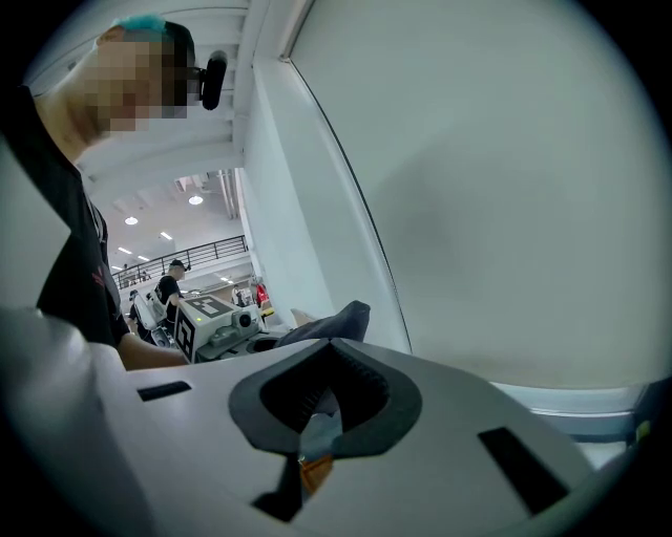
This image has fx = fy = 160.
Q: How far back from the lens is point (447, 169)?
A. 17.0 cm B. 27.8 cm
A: B
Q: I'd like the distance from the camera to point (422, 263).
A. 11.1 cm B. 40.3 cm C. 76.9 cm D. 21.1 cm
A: B
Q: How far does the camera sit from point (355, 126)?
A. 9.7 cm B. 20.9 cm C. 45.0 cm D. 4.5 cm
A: C
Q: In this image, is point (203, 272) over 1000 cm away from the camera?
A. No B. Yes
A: A
